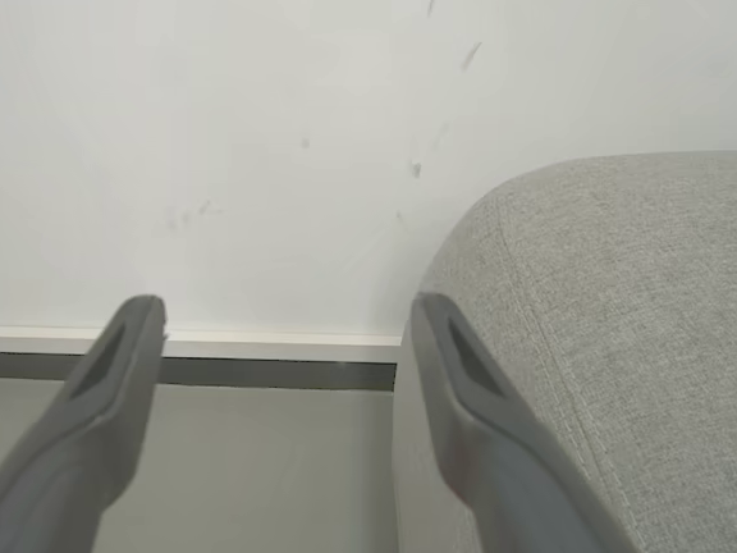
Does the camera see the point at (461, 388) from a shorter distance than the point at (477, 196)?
Yes
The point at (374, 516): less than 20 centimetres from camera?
No
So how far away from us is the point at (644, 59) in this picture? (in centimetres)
46.0
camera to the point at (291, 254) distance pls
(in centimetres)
54.1
